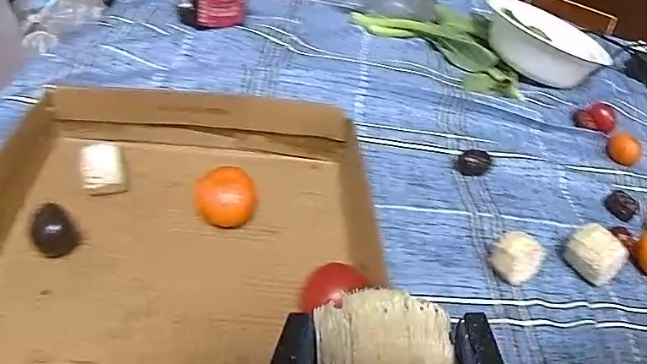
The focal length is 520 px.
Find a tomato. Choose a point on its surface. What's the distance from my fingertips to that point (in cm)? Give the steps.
Where the fingertips would meet: pixel (386, 327), depth ≈ 13.1 cm
Tomato: pixel (331, 280), depth ≈ 23.3 cm
Ahead = object depth - fingertip depth = 23.3 - 13.1 = 10.2 cm
Right of the fingertips ≈ -2.6 cm
Down from the fingertips ≈ 0.6 cm
Total distance = √(ahead² + right² + down²) = √(10.2² + (-2.6)² + 0.6²) = 10.5 cm
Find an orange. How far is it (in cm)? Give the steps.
Pixel: (223, 197)
Edges: (194, 197), (256, 197)
Size in the image = 256 - 194 = 62 px
True size ≈ 3.3 cm
Distance = focal length × true size / size in the image = 520 × 3.3 / 62 = 27.7 cm
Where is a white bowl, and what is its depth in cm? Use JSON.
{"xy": [551, 51], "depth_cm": 47.8}
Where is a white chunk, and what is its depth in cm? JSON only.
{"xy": [593, 250], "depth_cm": 29.6}
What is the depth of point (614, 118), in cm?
47.0
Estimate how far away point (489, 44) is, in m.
0.536
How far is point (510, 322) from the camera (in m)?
0.270
